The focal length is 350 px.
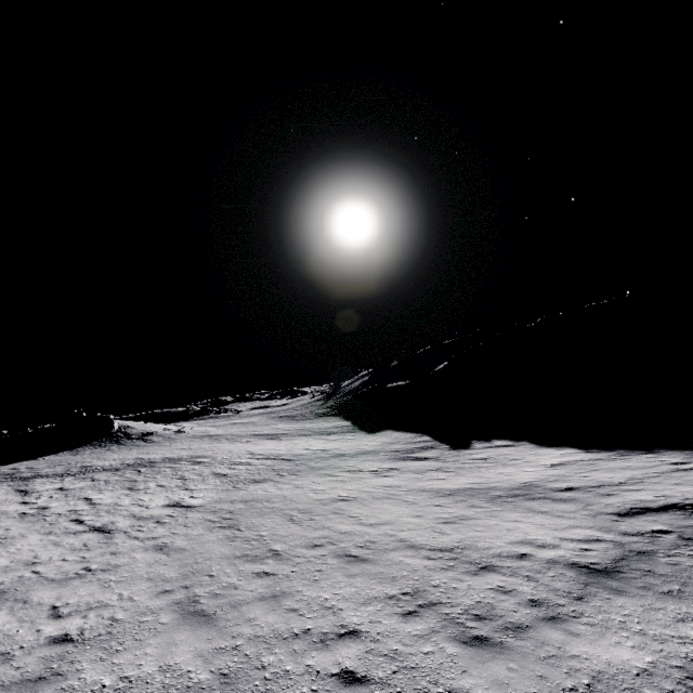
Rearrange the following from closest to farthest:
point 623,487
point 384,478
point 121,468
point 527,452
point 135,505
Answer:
point 623,487 → point 135,505 → point 384,478 → point 527,452 → point 121,468

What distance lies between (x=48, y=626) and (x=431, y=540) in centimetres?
951

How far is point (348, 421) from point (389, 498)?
110 ft

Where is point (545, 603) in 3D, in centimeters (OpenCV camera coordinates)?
(419, 543, 731)

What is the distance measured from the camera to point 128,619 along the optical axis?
7426mm

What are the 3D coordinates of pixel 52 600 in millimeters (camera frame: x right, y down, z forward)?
(-7026, 6069, 8281)

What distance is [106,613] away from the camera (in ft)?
25.2

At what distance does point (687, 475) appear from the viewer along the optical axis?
13.9 meters

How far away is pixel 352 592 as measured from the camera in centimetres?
807

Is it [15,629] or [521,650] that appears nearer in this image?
[521,650]

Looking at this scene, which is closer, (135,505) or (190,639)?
(190,639)

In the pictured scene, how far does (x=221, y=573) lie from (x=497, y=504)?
10.3m

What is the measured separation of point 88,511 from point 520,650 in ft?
56.2

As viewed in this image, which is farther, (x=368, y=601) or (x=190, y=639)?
(x=368, y=601)

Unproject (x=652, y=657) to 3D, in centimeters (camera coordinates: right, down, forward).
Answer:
(507, 516, 575)

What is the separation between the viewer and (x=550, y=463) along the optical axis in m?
18.3

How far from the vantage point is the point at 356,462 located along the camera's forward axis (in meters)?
23.2

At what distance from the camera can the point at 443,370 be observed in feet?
172

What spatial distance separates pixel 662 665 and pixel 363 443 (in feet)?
87.8

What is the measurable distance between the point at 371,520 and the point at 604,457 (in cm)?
1345

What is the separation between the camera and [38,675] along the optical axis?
19.6 ft

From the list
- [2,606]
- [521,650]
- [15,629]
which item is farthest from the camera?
[2,606]

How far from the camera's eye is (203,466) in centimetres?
2459
